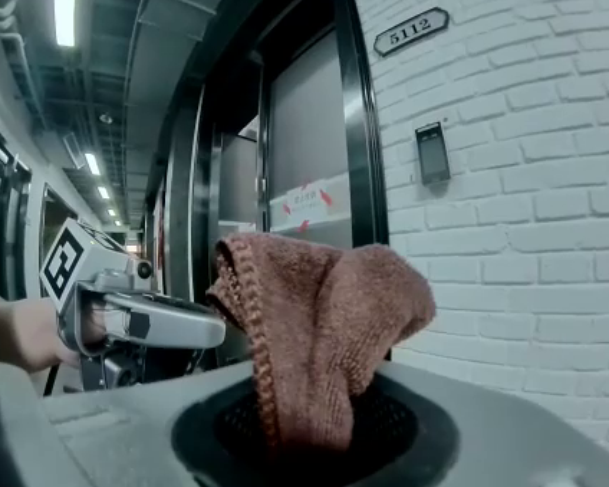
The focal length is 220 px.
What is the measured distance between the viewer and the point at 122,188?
15.649 ft

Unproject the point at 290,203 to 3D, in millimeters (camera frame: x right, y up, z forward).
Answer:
(-78, 227, 1214)

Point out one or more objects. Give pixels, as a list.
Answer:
- oval number plate (410,30)

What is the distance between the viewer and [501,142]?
0.348m

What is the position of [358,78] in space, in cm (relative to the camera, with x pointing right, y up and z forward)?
(16.7, 54.1, 59.4)

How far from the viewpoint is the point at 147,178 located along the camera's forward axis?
4530mm

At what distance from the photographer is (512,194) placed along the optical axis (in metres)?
0.342

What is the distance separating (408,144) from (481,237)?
1.021 feet

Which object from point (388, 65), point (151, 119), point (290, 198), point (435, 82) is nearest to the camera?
point (435, 82)

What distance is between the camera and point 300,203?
1144 mm

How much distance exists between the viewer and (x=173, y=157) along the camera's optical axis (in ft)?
7.071

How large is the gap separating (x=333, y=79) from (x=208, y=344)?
1.235m

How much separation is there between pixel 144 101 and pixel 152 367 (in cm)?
327.0

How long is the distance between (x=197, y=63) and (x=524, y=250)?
316.5 cm

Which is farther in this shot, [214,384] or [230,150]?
[230,150]

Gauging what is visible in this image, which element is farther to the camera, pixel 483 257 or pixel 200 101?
pixel 200 101

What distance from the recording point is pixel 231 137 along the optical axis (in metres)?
2.135

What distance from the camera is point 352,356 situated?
71mm
